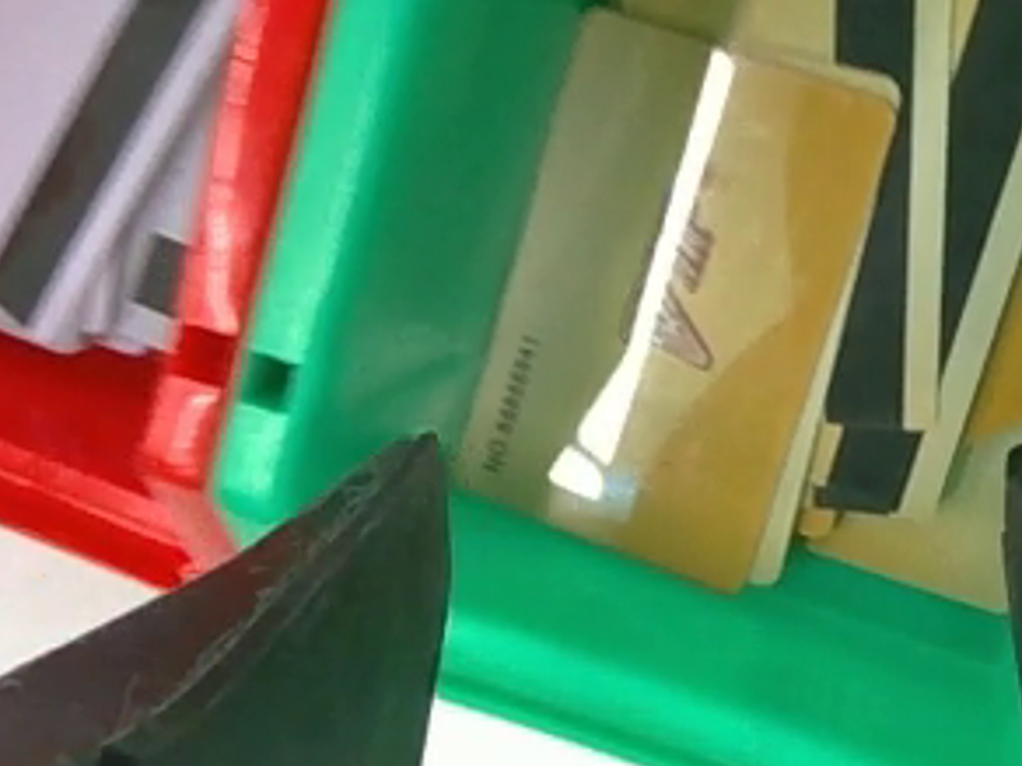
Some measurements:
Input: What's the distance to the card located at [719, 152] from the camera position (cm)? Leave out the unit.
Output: 24.4
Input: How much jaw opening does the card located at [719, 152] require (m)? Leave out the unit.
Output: 0.054
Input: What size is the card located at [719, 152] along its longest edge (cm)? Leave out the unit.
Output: 8.4
